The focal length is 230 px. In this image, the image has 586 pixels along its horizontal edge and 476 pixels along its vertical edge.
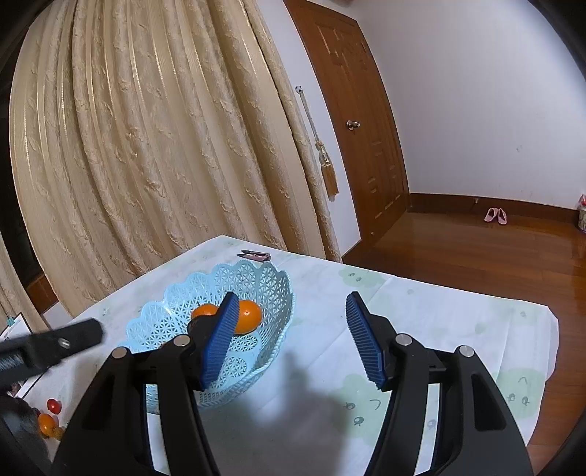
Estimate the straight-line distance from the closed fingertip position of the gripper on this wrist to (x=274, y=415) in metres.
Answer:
0.100

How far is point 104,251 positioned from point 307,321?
74.9 centimetres

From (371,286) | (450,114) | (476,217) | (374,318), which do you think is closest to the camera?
(374,318)

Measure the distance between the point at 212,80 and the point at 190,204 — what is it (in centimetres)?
50.0

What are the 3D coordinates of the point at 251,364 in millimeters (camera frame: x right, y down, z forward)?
(-37, 119, 189)

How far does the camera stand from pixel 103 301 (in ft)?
1.279

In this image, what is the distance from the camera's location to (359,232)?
5.129 ft

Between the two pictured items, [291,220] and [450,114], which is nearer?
[291,220]

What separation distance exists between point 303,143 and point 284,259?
69.9 cm

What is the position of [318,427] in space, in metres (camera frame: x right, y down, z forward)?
(0.020, 0.132, 0.116)

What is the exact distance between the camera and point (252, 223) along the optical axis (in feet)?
2.959

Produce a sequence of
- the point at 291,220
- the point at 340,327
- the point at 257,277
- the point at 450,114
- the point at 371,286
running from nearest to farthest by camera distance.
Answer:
1. the point at 340,327
2. the point at 371,286
3. the point at 257,277
4. the point at 291,220
5. the point at 450,114

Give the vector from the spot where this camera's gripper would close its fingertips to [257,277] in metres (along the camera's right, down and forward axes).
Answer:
(-0.041, 0.008, 0.136)

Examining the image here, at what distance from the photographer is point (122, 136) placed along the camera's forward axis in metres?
0.540

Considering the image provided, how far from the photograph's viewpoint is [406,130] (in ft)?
5.969

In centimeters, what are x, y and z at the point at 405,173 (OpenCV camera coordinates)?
(118.7, -68.2, 204.1)

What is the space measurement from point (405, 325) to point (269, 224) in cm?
77.1

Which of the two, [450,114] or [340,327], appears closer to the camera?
[340,327]

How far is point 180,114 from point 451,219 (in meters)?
2.208

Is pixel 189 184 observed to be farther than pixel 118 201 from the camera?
Yes

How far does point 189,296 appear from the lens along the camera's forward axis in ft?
0.908

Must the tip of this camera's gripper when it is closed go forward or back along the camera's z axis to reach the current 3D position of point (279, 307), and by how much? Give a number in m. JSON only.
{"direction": "forward", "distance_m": 0.095}

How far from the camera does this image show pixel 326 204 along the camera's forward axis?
1.024 m

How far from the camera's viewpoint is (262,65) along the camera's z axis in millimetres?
753

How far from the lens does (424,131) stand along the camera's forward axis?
169.6 centimetres

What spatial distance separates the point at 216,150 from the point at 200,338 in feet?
2.652

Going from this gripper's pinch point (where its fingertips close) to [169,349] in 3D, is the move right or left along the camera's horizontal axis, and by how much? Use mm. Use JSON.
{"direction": "left", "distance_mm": 45}
